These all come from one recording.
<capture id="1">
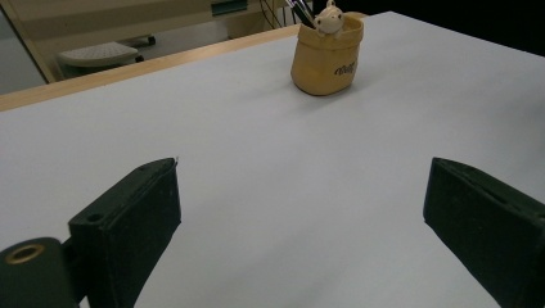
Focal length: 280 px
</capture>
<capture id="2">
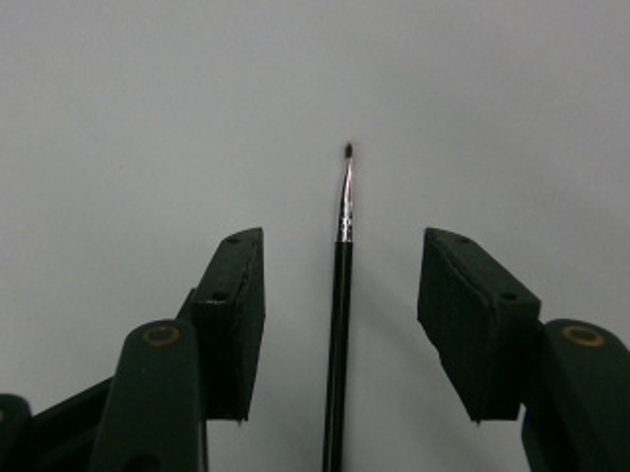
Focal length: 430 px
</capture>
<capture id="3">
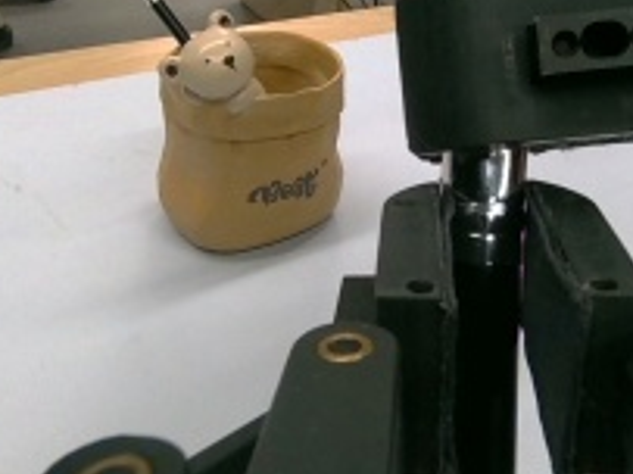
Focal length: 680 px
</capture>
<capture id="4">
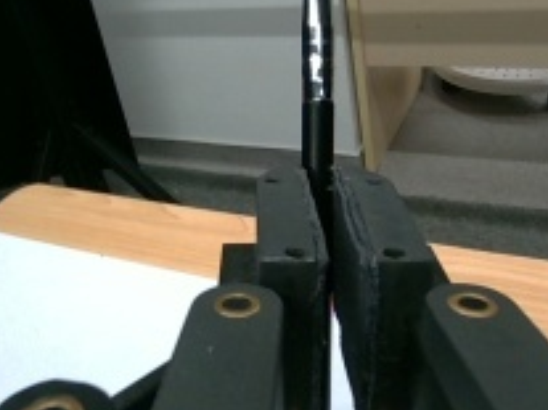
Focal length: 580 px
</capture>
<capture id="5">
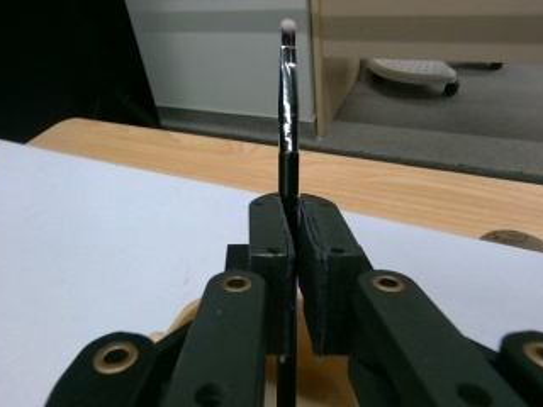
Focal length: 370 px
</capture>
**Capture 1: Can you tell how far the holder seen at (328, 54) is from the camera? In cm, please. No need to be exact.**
about 32 cm

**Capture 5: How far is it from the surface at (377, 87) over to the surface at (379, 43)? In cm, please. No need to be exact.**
about 61 cm

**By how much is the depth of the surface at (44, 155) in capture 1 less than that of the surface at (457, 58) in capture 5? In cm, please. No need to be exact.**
90 cm

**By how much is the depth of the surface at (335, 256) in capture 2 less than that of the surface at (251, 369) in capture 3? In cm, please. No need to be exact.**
12 cm

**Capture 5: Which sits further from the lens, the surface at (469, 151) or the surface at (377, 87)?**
the surface at (377, 87)

